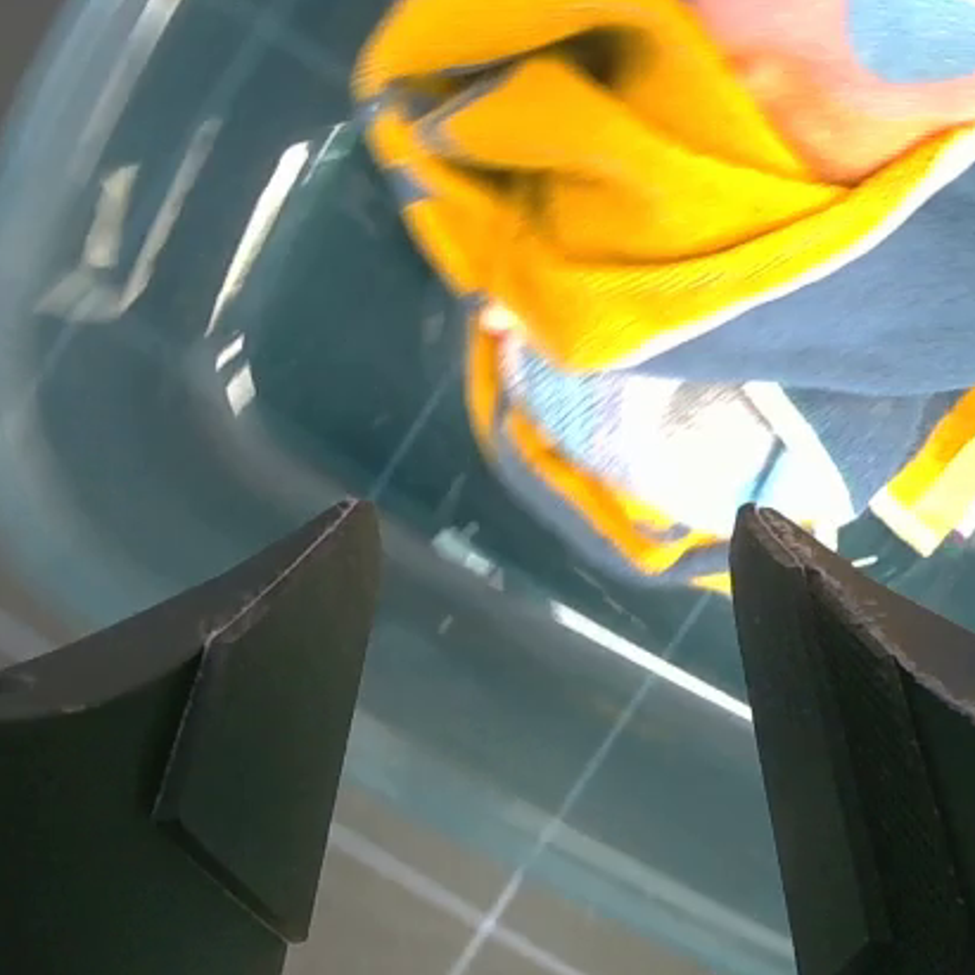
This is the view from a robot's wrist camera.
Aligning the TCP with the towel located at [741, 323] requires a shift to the right.
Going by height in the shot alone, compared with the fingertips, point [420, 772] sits lower.
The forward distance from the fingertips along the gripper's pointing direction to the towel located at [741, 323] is 83 mm.
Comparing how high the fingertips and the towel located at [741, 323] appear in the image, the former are lower.
